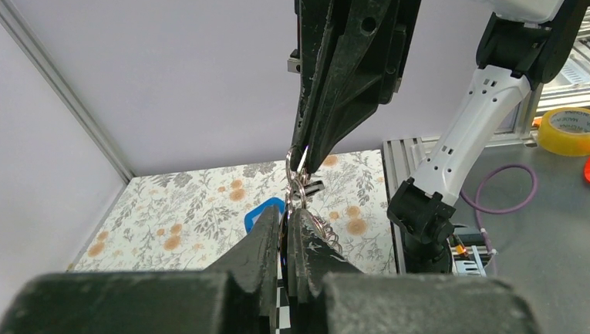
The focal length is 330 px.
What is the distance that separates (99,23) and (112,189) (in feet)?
1.47

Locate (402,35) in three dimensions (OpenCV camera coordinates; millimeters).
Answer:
(62, -75, 191)

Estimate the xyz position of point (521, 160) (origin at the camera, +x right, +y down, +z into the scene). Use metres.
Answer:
(0.464, -0.013, 0.676)

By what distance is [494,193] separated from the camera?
0.63 meters

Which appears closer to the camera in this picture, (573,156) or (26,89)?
(573,156)

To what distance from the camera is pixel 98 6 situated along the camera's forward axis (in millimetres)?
665

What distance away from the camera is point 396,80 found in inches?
8.30

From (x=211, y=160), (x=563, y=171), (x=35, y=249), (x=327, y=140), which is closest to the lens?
(x=327, y=140)

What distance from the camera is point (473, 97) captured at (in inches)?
17.88

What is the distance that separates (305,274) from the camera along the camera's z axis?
0.07 meters

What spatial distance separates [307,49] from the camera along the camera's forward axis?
17.6 cm

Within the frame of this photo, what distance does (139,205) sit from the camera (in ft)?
2.81

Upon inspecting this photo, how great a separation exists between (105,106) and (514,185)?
3.069ft

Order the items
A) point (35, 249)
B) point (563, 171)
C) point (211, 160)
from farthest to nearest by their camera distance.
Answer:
point (211, 160) → point (35, 249) → point (563, 171)

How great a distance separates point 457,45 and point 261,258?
2.321 ft

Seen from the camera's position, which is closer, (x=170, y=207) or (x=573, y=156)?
(x=573, y=156)

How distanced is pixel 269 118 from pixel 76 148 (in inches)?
19.38

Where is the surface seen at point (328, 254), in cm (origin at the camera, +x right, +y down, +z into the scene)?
(0.9, 2.4, 8.9)

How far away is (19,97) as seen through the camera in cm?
69.9

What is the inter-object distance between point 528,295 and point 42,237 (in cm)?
92.9

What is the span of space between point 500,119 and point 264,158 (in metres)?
0.57

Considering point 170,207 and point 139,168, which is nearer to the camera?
point 170,207

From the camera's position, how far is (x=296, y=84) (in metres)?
0.74
